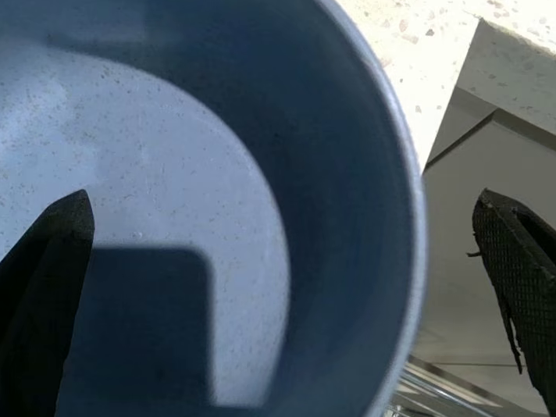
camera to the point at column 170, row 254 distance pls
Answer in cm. 14.9
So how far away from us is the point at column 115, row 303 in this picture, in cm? 14.6
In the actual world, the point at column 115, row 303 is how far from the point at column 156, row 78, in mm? 67
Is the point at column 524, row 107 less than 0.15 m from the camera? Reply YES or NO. NO
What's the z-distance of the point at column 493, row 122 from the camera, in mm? 234
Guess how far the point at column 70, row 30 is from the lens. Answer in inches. 5.4
